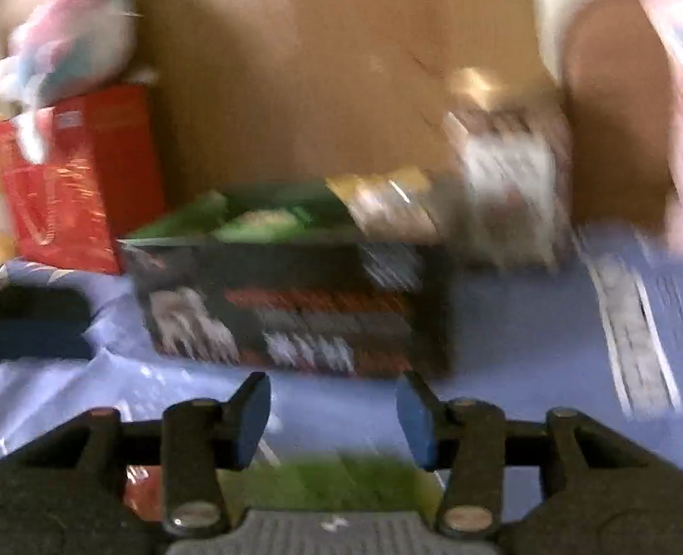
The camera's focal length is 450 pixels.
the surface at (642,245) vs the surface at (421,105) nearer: the surface at (642,245)
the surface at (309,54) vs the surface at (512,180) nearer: the surface at (512,180)
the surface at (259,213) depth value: 351 millimetres
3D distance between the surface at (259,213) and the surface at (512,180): 191 millimetres
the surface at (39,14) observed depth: 344 millimetres
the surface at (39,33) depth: 340 millimetres
